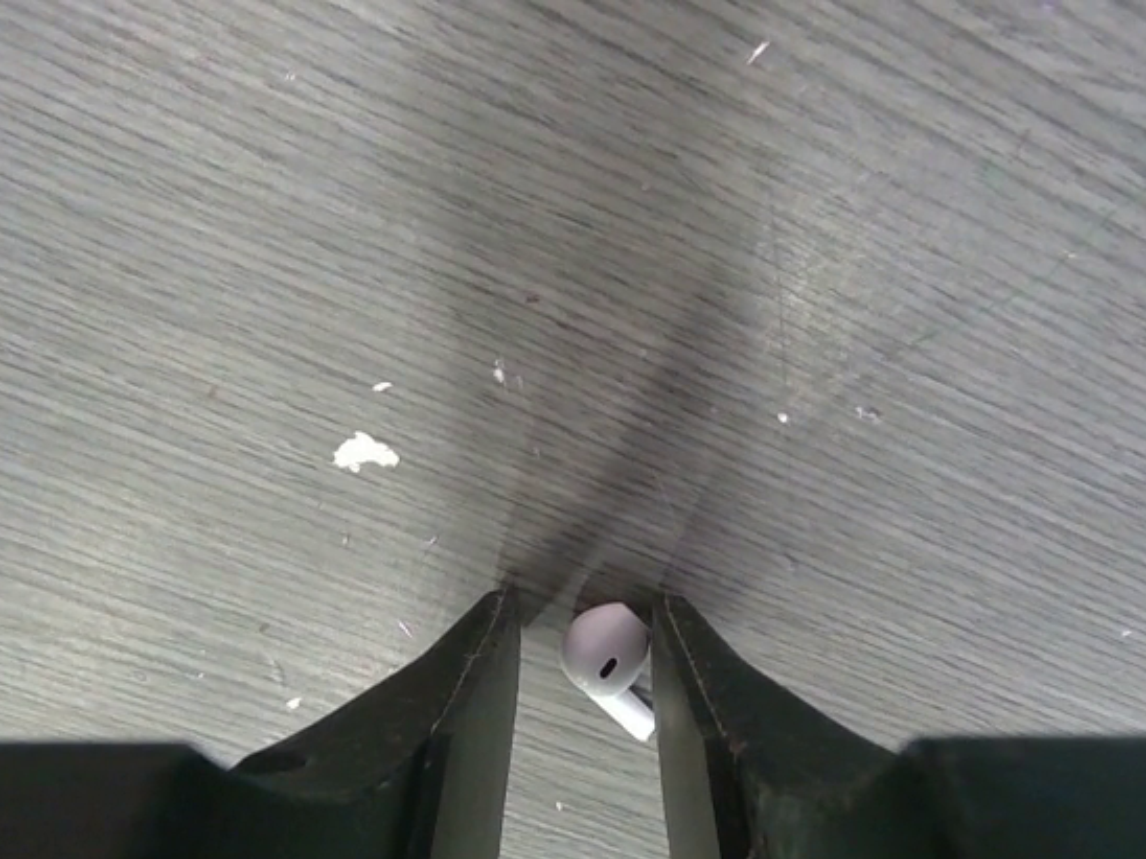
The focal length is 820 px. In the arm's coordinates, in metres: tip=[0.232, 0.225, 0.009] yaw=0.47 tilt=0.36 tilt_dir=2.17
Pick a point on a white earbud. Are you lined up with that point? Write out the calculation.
White earbud: pixel (607, 648)
Where the gripper would land: (583, 609)
Offset right in the picture ≈ 0.004 m
Offset up in the picture ≈ -0.005 m
Picture right, in the arm's axes = (cos(yaw), sin(yaw)) = (cos(0.47), sin(0.47)) = (0.892, 0.453)
Picture up, in the arm's axes = (-sin(yaw), cos(yaw)) = (-0.453, 0.892)
Move = offset right × picture right + offset up × picture up = 0.004 × (0.892, 0.453) + (-0.005) × (-0.453, 0.892) = (0.006, -0.003) m
New position = tip + move = (0.232, 0.225) + (0.006, -0.003) = (0.238, 0.222) m
Length of the move = √(0.006² + (-0.003)²) = 0.007 m
Lined up (within 0.02 m)? 0.007 < 0.02, so yes
